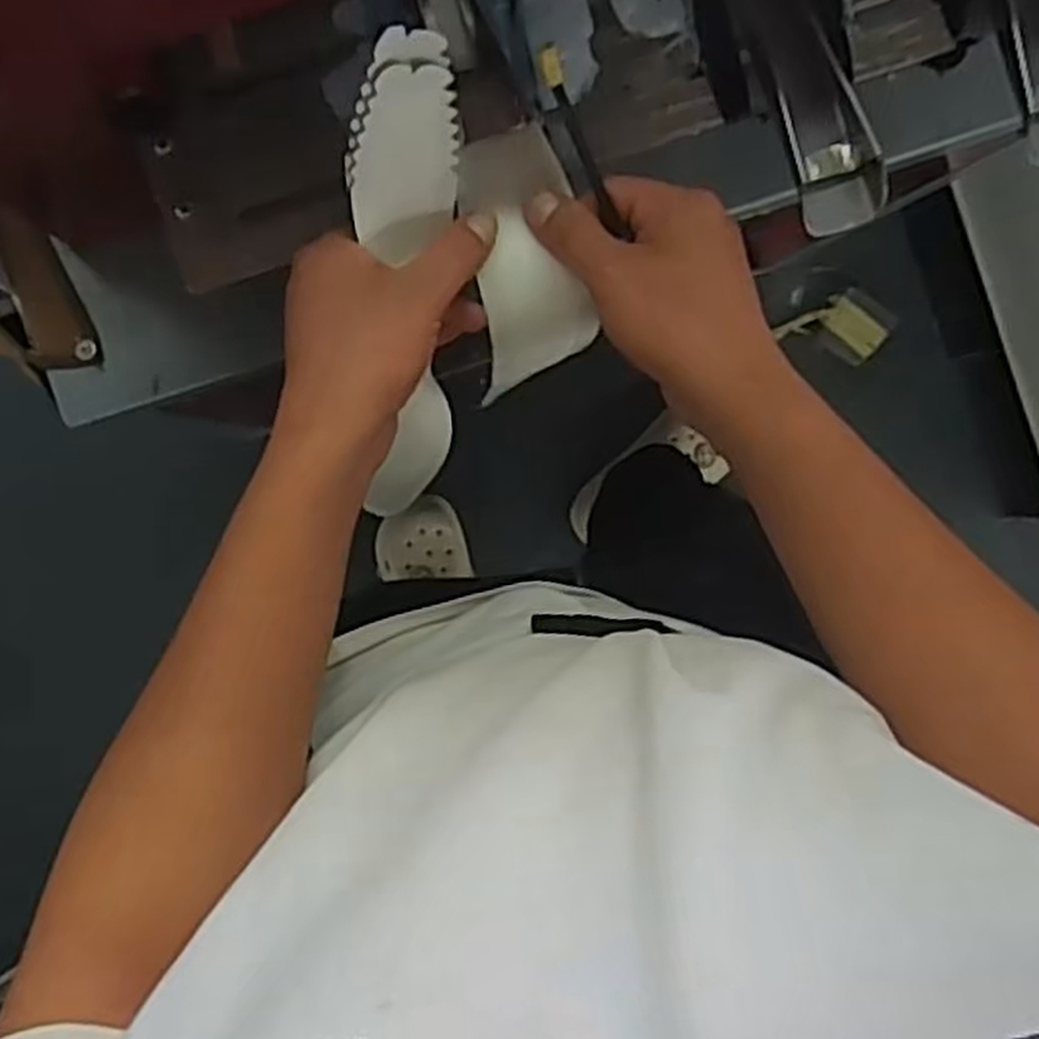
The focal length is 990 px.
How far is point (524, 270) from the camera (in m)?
0.446
